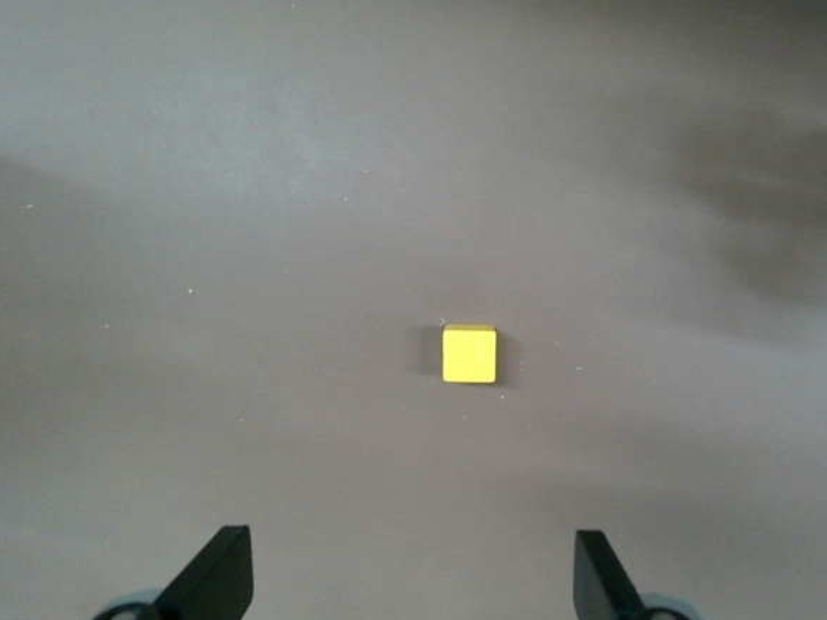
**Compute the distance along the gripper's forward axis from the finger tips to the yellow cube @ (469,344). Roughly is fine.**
Along where the gripper points, the separation between its tips and the yellow cube @ (469,344) is 36 centimetres.

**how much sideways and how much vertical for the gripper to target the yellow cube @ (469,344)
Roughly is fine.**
The planar move that aligns the end effector with the yellow cube @ (469,344) is 3 centimetres to the right and 2 centimetres up.

